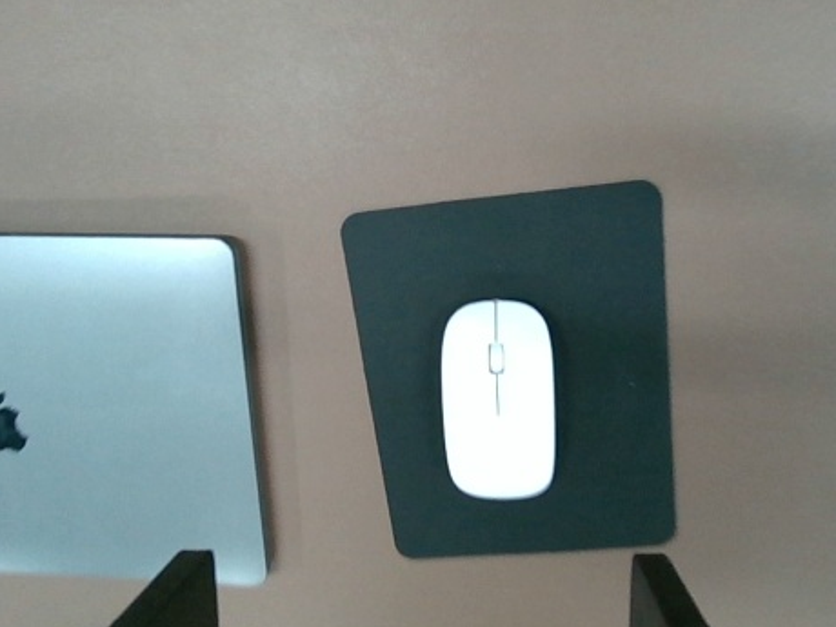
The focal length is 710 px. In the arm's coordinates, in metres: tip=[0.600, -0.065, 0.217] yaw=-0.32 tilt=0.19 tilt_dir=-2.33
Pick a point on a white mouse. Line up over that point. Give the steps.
White mouse: at (502, 398)
Going straight down, the gripper lands at: (478, 342)
Offset right in the picture ≈ 0.012 m
Offset up in the picture ≈ -0.030 m
Picture right, in the arm's axes = (cos(yaw), sin(yaw)) = (cos(-0.32), sin(-0.32)) = (0.949, -0.315)
Picture up, in the arm's axes = (-sin(yaw), cos(yaw)) = (0.315, 0.949)
Move = offset right * picture right + offset up * picture up = 0.012 * (0.949, -0.315) + (-0.030) * (0.315, 0.949) = (0.002, -0.032) m
Goal = tip + move = (0.600, -0.065) + (0.002, -0.032) = (0.602, -0.097) m
Distance to move = sqrt(0.002^2 + (-0.032)^2) = 0.032 m
Already lined up (within 0.02 m)? 0.032 >= 0.02, so no
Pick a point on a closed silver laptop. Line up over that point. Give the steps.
Closed silver laptop: at (62, 408)
Going straight down, the gripper lands at: (478, 342)
Offset right in the picture ≈ -0.239 m
Offset up in the picture ≈ -0.040 m
Picture right, in the arm's axes = (cos(yaw), sin(yaw)) = (cos(-0.32), sin(-0.32)) = (0.949, -0.315)
Picture up, in the arm's axes = (-sin(yaw), cos(yaw)) = (0.315, 0.949)
Move = offset right * picture right + offset up * picture up = -0.239 * (0.949, -0.315) + (-0.040) * (0.315, 0.949) = (-0.239, 0.037) m
Goal = tip + move = (0.600, -0.065) + (-0.239, 0.037) = (0.361, -0.028) m
Distance to move = sqrt((-0.239)^2 + 0.037^2) = 0.242 m
Already lined up (within 0.02 m)? 0.242 >= 0.02, so no
